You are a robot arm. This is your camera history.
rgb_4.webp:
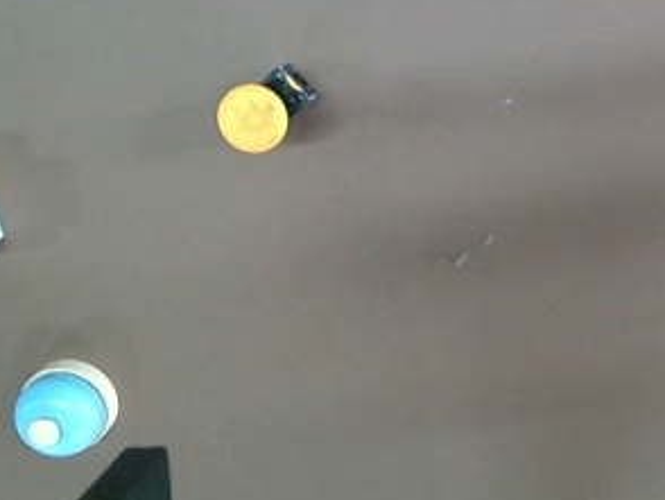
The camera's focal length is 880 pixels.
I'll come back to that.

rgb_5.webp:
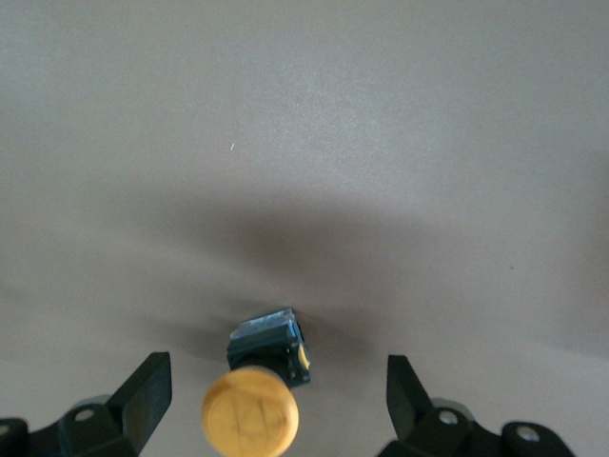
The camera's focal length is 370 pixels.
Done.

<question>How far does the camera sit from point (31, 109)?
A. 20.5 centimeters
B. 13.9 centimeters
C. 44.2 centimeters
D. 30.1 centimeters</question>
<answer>A. 20.5 centimeters</answer>
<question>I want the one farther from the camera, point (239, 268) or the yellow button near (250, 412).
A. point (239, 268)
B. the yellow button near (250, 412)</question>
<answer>A. point (239, 268)</answer>
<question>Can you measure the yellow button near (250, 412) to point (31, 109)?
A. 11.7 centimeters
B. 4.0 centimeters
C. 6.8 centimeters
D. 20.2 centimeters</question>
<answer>D. 20.2 centimeters</answer>
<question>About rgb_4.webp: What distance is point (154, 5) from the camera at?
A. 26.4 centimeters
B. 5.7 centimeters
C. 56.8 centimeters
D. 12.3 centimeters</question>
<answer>C. 56.8 centimeters</answer>
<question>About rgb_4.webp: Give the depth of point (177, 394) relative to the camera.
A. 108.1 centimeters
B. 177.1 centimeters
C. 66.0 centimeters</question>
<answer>C. 66.0 centimeters</answer>
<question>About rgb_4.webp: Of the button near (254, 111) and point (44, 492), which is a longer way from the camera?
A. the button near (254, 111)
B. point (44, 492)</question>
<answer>B. point (44, 492)</answer>
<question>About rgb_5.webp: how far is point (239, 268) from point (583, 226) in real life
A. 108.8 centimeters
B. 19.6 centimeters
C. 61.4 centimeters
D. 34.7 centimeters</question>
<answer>B. 19.6 centimeters</answer>
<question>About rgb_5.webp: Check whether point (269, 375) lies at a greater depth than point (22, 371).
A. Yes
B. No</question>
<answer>B. No</answer>
